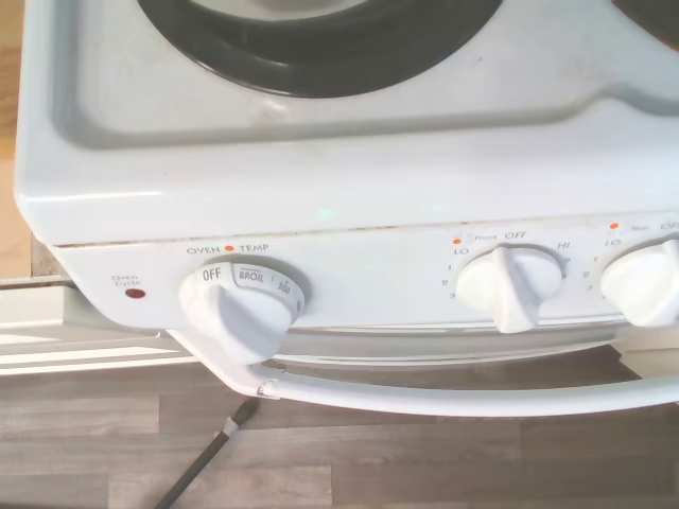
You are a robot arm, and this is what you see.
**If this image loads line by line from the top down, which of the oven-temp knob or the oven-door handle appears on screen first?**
The oven-temp knob

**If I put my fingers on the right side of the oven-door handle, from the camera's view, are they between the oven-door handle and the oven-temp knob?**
No

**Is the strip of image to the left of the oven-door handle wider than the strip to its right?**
Yes

